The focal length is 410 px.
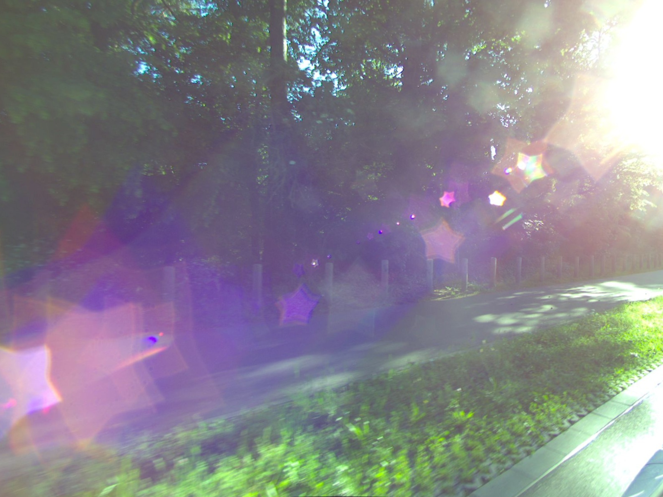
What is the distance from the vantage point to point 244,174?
1319cm

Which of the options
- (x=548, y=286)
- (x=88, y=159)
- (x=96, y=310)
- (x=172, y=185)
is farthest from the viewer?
(x=548, y=286)

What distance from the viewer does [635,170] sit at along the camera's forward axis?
66.1ft

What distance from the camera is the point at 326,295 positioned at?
851cm

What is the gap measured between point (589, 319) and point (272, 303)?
5.71 m

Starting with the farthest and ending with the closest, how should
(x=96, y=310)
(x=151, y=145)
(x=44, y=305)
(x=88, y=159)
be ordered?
(x=151, y=145) > (x=96, y=310) > (x=44, y=305) > (x=88, y=159)

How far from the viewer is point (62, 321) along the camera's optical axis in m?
6.01

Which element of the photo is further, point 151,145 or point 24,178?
point 151,145

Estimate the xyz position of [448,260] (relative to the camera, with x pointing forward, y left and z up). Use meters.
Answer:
(14.97, -4.28, -0.41)

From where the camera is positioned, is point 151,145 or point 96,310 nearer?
point 96,310

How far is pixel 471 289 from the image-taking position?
38.3 feet

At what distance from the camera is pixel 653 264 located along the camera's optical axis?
23925 mm

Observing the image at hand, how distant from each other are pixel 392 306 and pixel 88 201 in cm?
588

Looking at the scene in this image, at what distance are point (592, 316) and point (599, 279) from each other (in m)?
9.65

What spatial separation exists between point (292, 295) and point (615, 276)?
49.5 feet

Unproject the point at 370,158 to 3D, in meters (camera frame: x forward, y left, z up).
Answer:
(13.06, -1.24, 2.75)

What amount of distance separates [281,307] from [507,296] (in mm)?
6159

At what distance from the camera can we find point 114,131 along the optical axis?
6.23 m

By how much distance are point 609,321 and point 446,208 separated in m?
8.00

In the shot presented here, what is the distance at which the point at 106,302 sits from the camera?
23.4 feet

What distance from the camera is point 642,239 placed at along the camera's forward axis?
3030 centimetres

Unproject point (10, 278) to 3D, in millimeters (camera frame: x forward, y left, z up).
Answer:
(5937, 4526, -405)

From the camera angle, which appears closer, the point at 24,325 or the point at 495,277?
the point at 24,325
